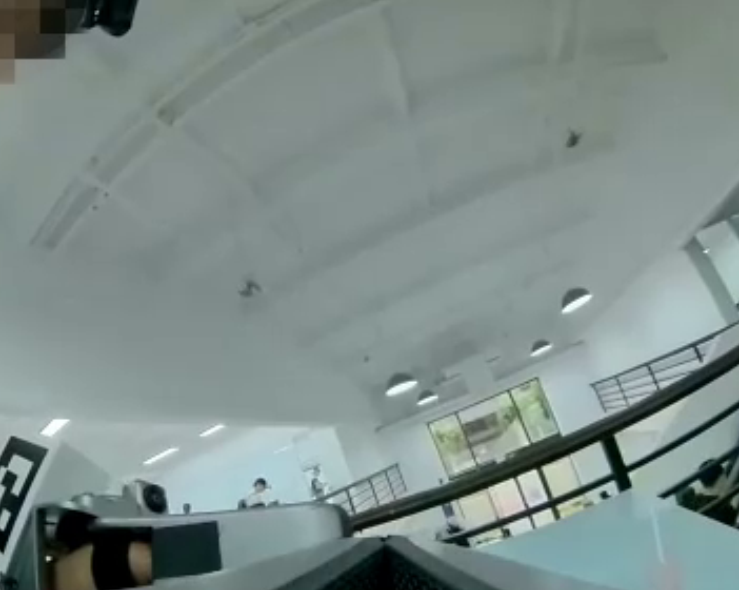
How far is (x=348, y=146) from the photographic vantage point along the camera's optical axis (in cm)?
286.5

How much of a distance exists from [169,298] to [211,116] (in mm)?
1987

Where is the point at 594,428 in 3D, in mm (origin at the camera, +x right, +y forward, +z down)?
(946, 1055, 506)

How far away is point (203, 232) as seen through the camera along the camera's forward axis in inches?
116.25

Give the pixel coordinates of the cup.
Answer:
(666, 578)

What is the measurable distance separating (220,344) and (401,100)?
3.249m

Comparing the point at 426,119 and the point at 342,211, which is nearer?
the point at 426,119

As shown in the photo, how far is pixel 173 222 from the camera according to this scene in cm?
271.6

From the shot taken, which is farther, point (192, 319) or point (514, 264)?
point (514, 264)

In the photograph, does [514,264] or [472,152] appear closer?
[472,152]

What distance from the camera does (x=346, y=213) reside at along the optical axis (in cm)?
355.0

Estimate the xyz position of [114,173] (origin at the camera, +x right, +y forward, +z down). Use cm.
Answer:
(-175.5, 192.6, -94.5)

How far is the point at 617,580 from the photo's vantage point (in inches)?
15.43

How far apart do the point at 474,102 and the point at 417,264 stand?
2340 millimetres

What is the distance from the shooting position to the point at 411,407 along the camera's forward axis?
7.032 metres

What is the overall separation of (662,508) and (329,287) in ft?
13.687

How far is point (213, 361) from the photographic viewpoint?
3602mm

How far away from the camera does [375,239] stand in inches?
159.28
